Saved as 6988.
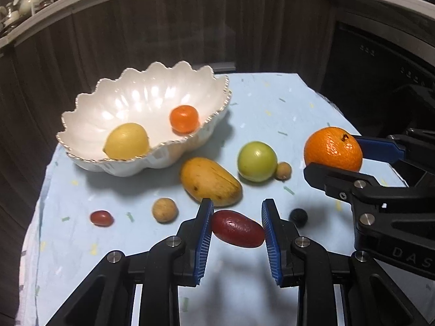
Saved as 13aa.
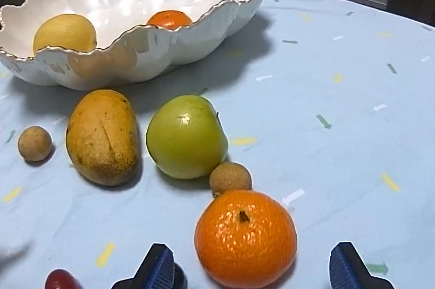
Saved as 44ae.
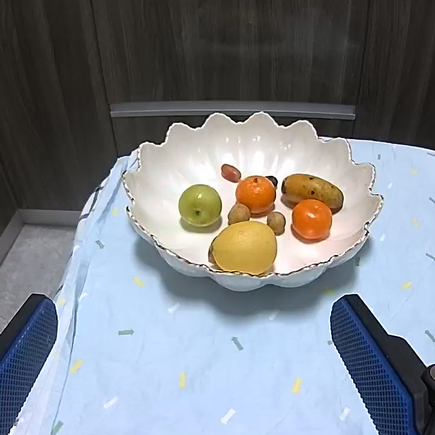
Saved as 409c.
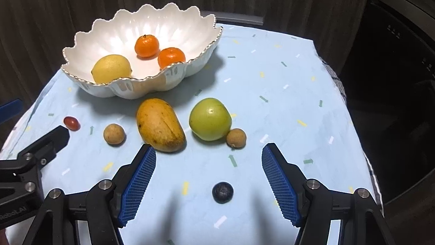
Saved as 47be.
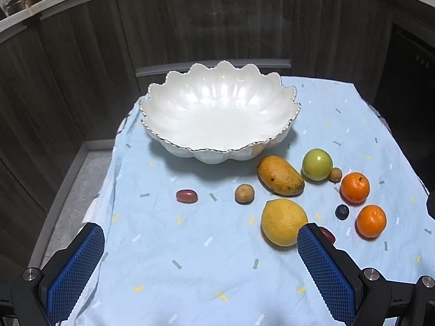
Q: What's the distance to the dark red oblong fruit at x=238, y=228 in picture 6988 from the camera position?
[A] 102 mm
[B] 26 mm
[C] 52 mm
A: [A]
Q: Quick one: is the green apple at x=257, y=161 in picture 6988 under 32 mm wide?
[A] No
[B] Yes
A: [A]
